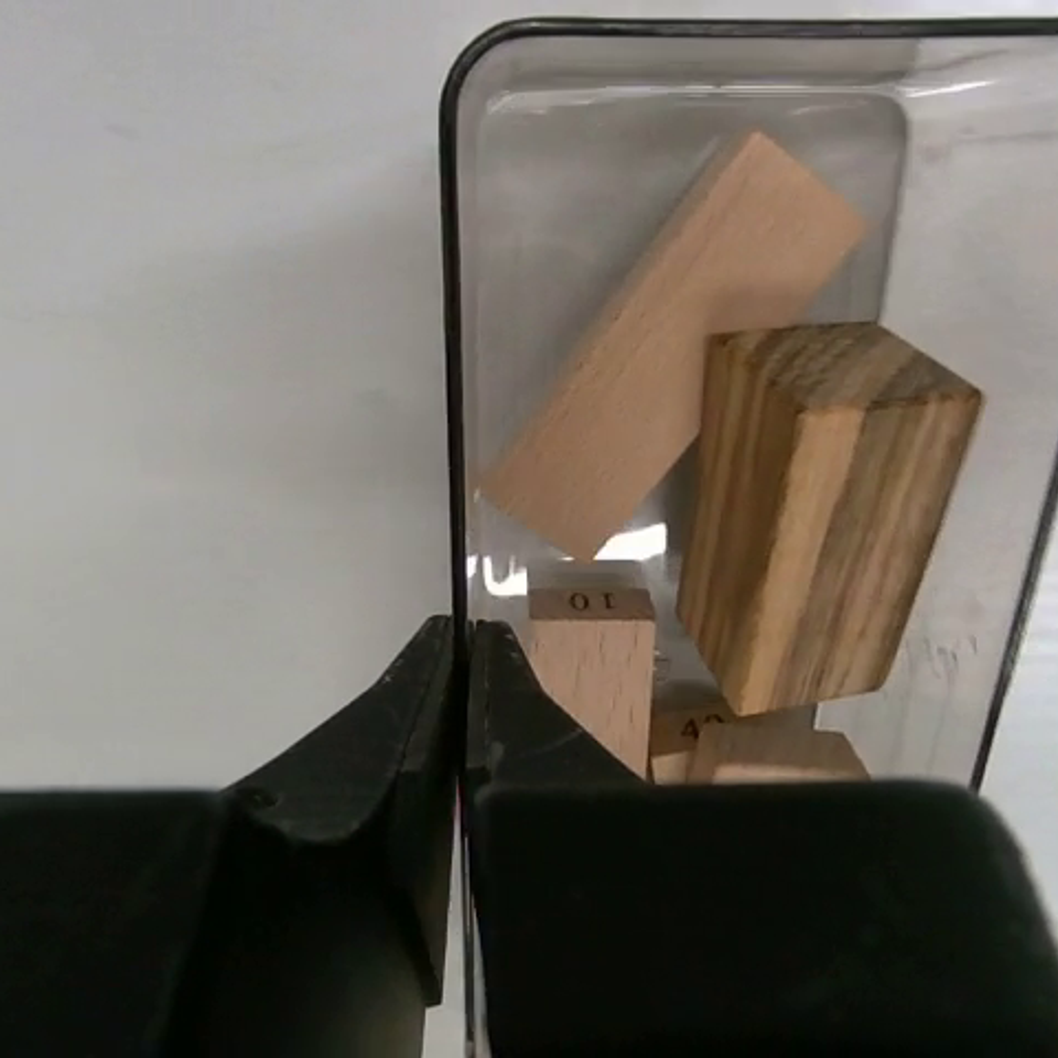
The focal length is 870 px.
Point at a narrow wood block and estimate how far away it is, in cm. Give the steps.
Position in the image: (759, 236)
Edges: (529, 527), (809, 170)
Apparent size = sqrt((809 - 529)^2 + (527 - 170)^2) = 454 px
True size ≈ 8.0 cm
Depth = focal length * true size / apparent size = 870 * 8.0 / 454 = 15.3 cm
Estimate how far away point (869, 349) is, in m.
0.143
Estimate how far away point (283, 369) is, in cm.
19.2
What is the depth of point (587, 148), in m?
0.162
